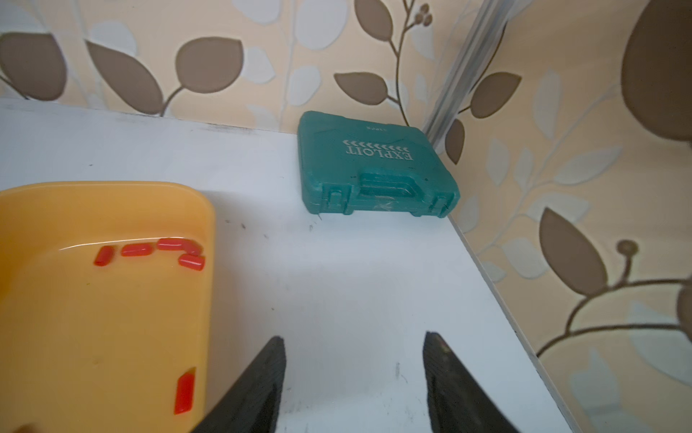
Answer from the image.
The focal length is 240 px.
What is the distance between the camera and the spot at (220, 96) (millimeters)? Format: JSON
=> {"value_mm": 414}
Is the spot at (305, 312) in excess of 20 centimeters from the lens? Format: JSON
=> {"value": true}
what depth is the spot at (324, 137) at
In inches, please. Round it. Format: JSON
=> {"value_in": 15}
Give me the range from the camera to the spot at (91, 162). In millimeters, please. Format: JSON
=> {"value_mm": 313}
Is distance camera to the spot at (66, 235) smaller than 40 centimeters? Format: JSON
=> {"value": true}
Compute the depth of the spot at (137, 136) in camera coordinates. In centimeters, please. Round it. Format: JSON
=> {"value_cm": 37}
